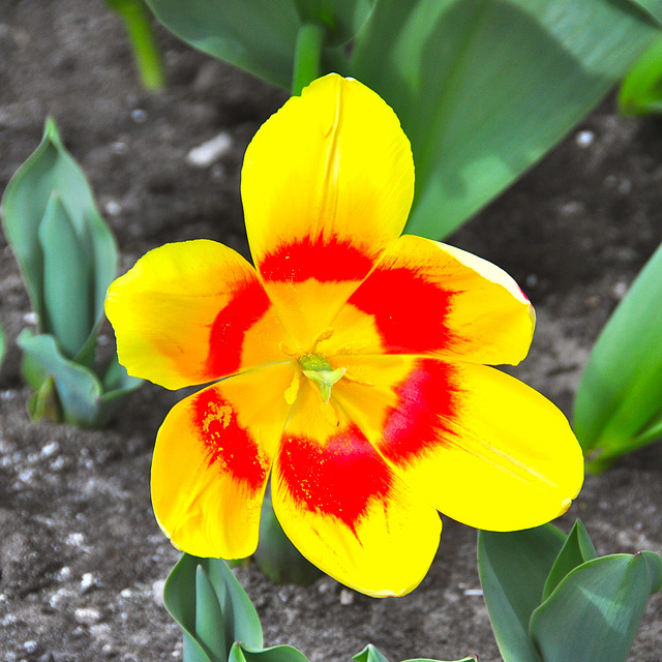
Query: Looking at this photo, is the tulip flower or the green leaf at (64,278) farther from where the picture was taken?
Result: green leaf
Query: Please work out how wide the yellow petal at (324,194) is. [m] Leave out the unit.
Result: 0.039
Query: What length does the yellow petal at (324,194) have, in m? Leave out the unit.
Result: 0.060
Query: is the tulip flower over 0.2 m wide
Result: no
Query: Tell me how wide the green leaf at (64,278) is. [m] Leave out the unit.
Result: 0.014
